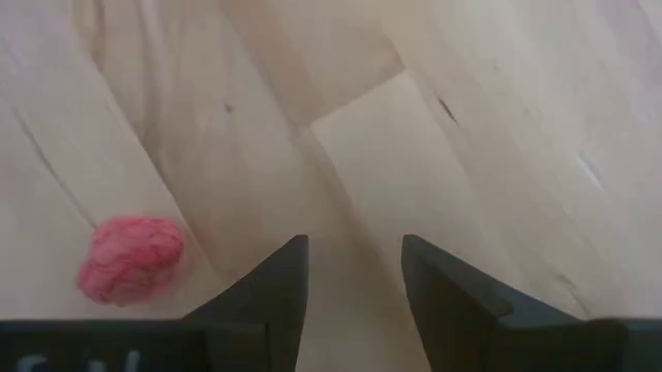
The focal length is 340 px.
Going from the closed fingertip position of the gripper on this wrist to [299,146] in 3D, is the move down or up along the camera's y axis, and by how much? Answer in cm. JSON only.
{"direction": "up", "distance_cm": 3.3}

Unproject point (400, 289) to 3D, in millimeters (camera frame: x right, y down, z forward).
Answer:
(26, 35, 116)

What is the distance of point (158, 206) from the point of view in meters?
0.111

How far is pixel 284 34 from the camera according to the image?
11.6 centimetres

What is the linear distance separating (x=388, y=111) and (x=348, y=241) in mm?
48

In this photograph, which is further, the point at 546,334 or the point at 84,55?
the point at 84,55

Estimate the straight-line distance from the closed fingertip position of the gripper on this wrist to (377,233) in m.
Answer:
0.010

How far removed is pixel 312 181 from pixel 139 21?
0.080 meters

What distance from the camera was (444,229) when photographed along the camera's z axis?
0.119m

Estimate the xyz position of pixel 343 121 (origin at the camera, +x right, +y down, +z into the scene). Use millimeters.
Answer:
(6, -23, 117)

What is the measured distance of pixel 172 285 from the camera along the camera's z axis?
0.361ft

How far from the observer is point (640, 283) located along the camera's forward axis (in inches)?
4.89

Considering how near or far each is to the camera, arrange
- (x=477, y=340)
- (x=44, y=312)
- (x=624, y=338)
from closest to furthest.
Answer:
(x=624, y=338) < (x=477, y=340) < (x=44, y=312)

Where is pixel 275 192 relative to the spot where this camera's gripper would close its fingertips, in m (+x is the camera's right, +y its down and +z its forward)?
(-0.028, -0.017, 0.005)

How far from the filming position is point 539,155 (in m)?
0.122

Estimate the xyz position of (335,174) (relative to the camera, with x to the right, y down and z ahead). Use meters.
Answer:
(0.003, -0.005, 0.116)

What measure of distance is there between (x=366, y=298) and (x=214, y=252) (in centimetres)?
5.4

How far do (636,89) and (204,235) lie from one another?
0.168m

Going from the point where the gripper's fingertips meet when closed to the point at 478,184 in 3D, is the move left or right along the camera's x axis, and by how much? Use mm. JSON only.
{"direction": "right", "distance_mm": 44}

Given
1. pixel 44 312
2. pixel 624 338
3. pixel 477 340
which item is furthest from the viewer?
pixel 44 312

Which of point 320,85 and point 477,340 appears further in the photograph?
point 320,85

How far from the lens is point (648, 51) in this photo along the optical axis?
0.418 feet

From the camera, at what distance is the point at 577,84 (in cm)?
12.5

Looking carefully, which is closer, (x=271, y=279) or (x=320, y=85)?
(x=271, y=279)

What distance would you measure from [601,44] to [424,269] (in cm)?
11.6

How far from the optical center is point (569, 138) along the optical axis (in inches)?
4.87

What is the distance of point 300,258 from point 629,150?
0.131 metres
